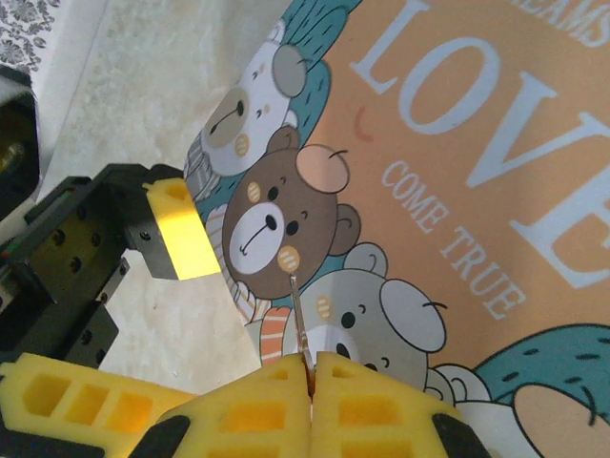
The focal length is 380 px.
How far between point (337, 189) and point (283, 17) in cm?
7.3

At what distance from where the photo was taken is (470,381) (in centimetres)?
7.6

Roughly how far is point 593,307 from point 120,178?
6.99 inches

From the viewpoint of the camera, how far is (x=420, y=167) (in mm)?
91

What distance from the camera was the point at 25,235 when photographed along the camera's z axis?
143mm

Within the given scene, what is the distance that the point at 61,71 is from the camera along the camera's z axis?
55.8cm

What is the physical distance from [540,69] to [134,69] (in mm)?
423

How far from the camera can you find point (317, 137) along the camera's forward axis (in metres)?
0.114

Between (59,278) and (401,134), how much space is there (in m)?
0.137

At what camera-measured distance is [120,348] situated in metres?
0.315

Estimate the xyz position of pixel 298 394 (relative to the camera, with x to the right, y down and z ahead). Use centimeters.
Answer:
(-0.1, 3.0, 7.0)

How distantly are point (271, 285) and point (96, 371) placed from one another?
0.057 meters

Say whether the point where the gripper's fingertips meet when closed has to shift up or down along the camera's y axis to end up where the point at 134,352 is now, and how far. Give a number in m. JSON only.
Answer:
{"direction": "down", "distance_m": 0.061}

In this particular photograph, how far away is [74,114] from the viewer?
0.503 metres

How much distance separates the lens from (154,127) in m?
0.346

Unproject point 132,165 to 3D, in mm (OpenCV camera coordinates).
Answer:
(-84, -33, 182)

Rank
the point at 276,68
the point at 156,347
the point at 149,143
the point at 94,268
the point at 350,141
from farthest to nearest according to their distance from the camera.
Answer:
the point at 149,143, the point at 156,347, the point at 94,268, the point at 276,68, the point at 350,141

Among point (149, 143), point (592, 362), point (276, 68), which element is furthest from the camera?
point (149, 143)

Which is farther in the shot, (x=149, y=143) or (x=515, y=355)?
(x=149, y=143)

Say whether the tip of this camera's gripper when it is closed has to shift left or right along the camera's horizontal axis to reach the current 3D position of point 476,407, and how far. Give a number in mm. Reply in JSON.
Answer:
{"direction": "right", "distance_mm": 34}

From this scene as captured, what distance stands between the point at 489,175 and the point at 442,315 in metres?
0.032

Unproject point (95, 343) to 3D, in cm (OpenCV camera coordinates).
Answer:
(-9.4, 4.9, 16.6)

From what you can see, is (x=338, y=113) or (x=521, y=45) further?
(x=338, y=113)

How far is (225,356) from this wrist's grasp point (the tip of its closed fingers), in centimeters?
15.3

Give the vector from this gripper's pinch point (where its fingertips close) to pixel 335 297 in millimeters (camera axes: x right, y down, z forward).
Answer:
(8, -18, 8)

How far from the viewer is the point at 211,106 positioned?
291mm
